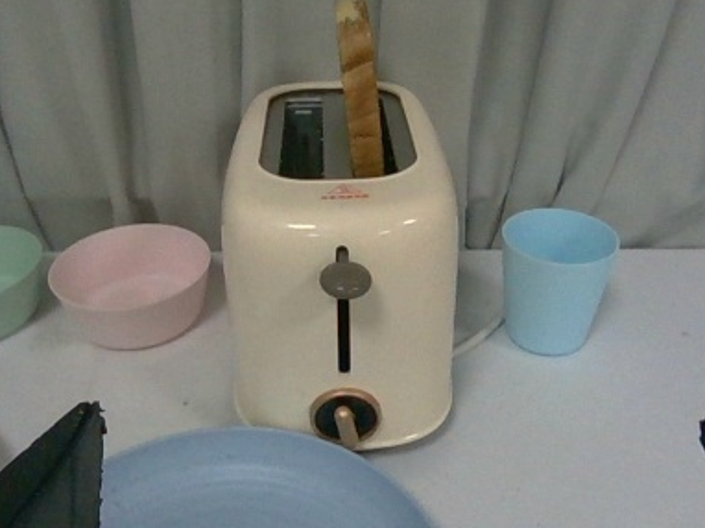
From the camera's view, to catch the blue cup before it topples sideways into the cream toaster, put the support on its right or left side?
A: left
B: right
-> A: left
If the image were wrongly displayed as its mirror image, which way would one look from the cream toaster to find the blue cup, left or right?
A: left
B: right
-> A: left
